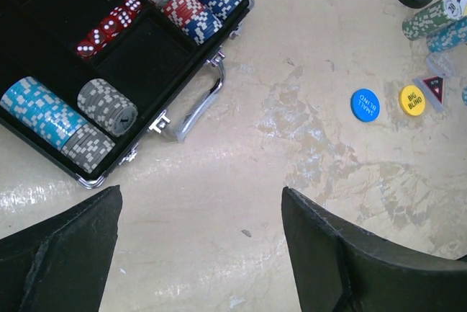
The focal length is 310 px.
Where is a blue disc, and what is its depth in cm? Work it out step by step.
Position in the image: (364, 99)
Edge pixels: (365, 88), (365, 122)
Size in pixels = 122 - 88 = 34 px
True size ≈ 5.0 cm
Distance from the camera = focal length * true size / size in pixels = 310 * 5.0 / 34 = 45.6 cm
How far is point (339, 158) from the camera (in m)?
0.436
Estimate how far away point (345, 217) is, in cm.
42.5
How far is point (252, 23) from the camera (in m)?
0.421
